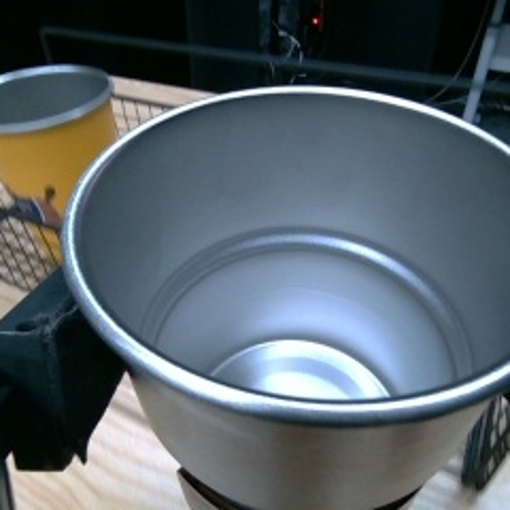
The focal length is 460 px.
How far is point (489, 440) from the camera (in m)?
0.184
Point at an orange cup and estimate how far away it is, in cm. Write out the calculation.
Pixel: (39, 145)
Edge pixels: (3, 181), (112, 111)
Size in pixels = sqrt((112 - 3)**2 + (181 - 111)**2) = 130 px
Real size ~ 7.2 cm
Distance from the camera = focal length * real size / size in pixels = 460 * 7.2 / 130 = 25.5 cm
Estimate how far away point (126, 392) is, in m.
0.243
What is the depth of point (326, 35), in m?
1.774
